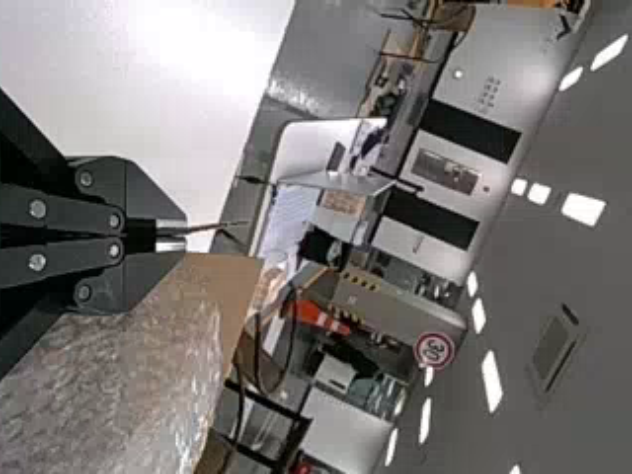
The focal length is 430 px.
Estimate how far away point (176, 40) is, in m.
0.374
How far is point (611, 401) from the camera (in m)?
2.823
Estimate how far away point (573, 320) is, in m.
3.879
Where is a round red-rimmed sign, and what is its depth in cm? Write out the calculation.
Pixel: (435, 350)
Endpoints: (415, 350), (453, 350)
Size in the image = 453 - 415 = 38 px
Actual size ≈ 45.0 cm
Depth = focal length * actual size / size in the image = 430 * 45.0 / 38 = 509.2 cm
